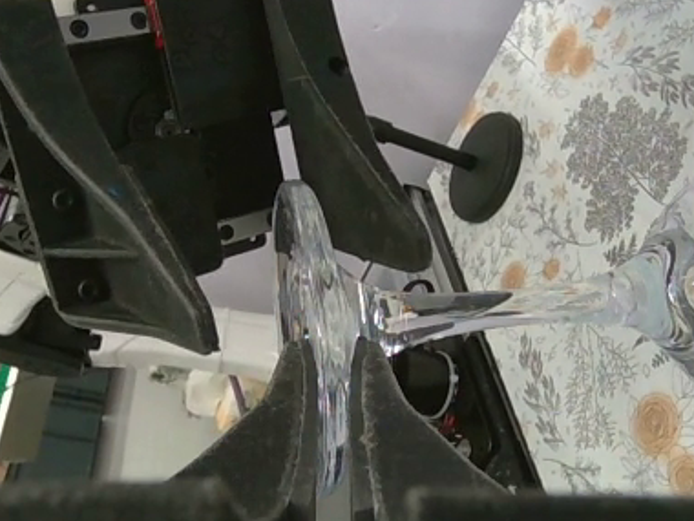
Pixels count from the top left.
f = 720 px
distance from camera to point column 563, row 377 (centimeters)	54.5
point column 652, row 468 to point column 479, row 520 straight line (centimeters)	46.5
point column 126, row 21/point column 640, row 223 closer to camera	point column 126, row 21
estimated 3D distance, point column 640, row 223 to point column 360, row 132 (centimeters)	34.7
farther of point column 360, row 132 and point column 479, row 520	point column 360, row 132
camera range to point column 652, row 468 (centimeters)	44.4
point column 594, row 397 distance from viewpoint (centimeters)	50.8
